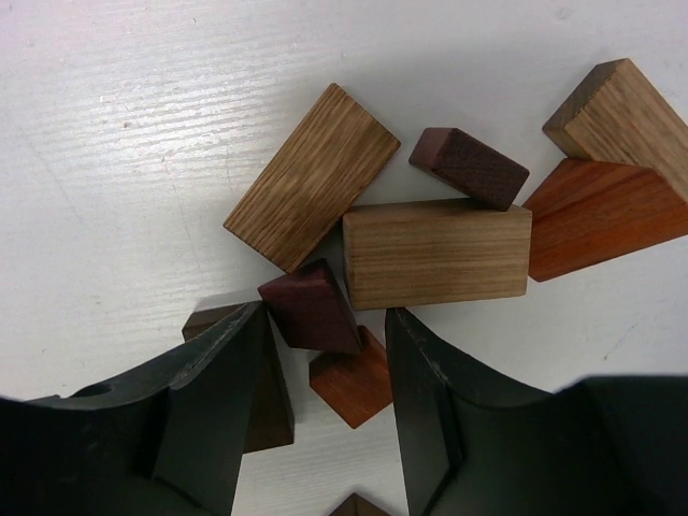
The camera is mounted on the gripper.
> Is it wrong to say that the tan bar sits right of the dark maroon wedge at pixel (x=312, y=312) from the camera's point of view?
no
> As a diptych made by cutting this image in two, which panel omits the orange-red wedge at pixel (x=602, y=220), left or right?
left
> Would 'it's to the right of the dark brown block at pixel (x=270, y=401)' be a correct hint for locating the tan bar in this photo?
yes
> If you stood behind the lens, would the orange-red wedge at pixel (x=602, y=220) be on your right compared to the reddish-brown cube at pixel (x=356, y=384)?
yes
